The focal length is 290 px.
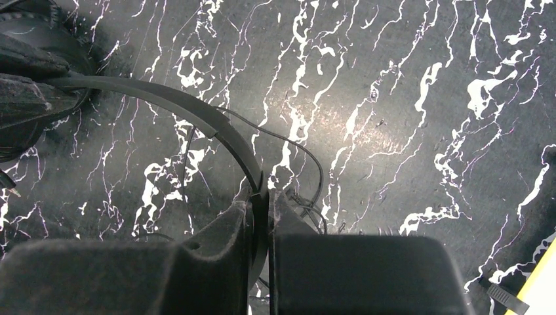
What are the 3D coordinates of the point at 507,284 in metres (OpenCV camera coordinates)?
(0.243, 0.131, 0.298)

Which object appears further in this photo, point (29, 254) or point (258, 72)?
point (258, 72)

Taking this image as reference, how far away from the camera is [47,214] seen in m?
0.336

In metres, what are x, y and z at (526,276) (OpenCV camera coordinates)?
(0.261, 0.122, 0.296)

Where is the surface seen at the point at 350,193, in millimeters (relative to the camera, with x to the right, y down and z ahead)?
(77, 36, 305)

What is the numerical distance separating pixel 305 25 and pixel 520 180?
27.4 centimetres

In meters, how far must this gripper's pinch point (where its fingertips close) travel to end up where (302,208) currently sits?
0.169

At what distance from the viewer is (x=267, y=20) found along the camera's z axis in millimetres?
299

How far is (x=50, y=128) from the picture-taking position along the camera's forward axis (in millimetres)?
328

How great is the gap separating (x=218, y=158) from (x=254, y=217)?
0.199m

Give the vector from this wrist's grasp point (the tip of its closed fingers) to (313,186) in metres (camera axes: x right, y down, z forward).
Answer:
(0.046, 0.010, 0.159)

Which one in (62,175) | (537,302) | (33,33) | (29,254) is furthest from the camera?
(62,175)

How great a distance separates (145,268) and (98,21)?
37.7 centimetres

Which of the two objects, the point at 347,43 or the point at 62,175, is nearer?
the point at 347,43

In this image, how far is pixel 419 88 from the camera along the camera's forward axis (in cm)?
29.2

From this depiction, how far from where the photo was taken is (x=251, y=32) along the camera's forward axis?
30.2 cm

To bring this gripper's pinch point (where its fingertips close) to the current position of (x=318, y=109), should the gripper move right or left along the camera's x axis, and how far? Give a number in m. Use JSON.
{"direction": "right", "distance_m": 0.050}

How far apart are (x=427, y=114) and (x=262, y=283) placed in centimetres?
25.3

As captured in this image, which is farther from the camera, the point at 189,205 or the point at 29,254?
the point at 189,205

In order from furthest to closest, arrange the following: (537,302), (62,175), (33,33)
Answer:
(62,175) > (537,302) > (33,33)

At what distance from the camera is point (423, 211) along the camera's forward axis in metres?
0.300

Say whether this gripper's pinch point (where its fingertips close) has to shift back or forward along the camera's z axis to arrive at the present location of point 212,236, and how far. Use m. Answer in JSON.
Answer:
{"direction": "back", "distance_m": 0.067}

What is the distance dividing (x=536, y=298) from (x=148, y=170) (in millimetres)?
413

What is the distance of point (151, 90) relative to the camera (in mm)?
117

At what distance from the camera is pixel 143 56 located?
0.313 metres

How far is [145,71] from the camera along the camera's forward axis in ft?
1.030

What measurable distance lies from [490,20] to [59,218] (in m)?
0.521
